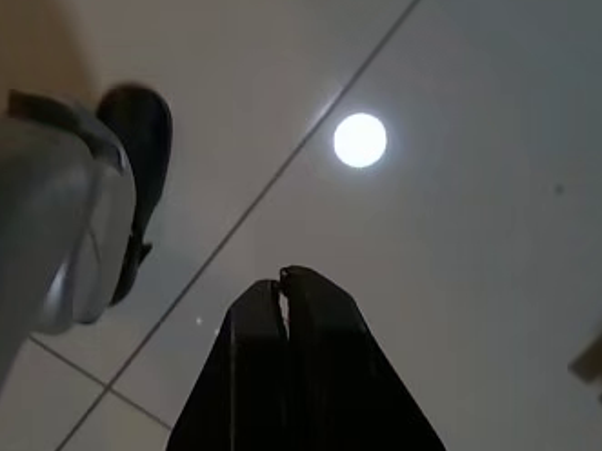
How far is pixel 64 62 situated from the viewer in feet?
1.902

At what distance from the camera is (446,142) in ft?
2.058

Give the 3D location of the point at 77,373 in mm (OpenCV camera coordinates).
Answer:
(-201, 133, 656)

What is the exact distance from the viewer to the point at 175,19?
57.9 cm

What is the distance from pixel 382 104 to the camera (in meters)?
0.616

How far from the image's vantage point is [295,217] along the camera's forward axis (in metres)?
0.634

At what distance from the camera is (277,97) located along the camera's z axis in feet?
1.991

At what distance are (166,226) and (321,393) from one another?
1.863 feet

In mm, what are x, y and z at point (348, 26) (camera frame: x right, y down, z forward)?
(38, -163, 597)

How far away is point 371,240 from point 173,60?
22.6 cm

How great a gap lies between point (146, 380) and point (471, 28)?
0.411m

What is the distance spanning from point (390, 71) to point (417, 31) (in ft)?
0.125

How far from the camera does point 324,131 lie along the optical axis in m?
0.618

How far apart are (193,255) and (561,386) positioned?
349 millimetres

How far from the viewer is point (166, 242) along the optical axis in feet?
2.084

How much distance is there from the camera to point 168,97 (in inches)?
23.57

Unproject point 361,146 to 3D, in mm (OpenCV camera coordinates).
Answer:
(49, -67, 623)
